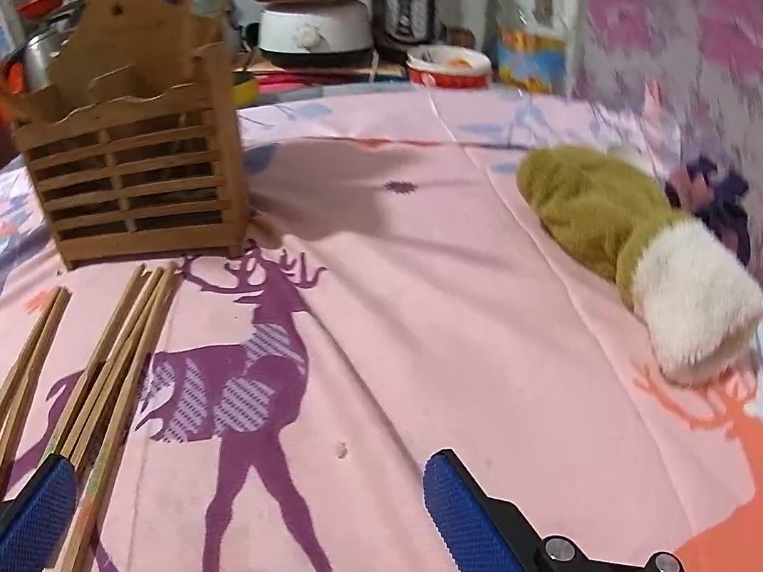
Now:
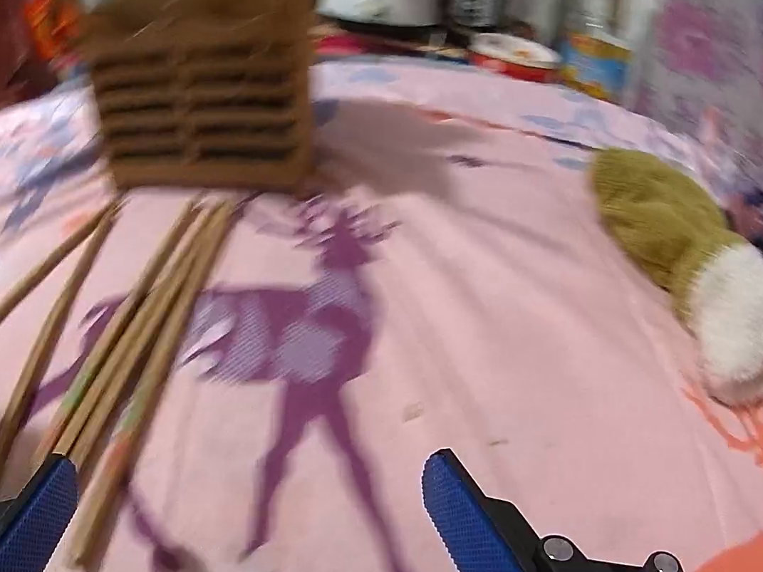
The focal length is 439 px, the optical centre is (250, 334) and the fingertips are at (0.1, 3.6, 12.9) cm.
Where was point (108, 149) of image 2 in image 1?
[54, 230]
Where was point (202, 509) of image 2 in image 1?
[159, 558]
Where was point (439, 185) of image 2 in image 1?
[372, 217]
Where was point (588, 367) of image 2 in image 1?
[528, 378]
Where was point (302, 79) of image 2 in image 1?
[228, 136]
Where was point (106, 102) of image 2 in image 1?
[44, 187]
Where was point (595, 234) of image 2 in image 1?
[536, 238]
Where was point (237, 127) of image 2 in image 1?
[170, 194]
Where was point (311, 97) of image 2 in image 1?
[246, 146]
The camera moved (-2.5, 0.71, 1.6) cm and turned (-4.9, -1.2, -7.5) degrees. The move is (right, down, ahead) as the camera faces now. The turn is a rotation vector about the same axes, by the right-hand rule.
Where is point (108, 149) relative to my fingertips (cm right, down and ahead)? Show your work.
Same point in image 1: (54, 230)
Lens distortion: too large to triangulate
Depth by eye ≈ 27.3 cm
Right of the camera ≈ -9.8 cm
Down from the camera ≈ -12.8 cm
From the fingertips = (right, down, depth) - fingertips = (-9.8, -12.8, 27.3) - (0.1, 3.6, 12.9) = (-9.9, -16.4, 14.4) cm
Between the fingers? no
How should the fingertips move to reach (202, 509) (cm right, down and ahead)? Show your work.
Same point in image 1: (159, 558)
Lens distortion: too large to triangulate
Depth by eye ≈ 13.8 cm
Right of the camera ≈ -1.6 cm
Down from the camera ≈ 5.9 cm
From the fingertips = (right, down, depth) - fingertips = (-1.6, 5.9, 13.8) - (0.1, 3.6, 12.9) = (-1.7, 2.3, 0.9) cm
Between the fingers? no
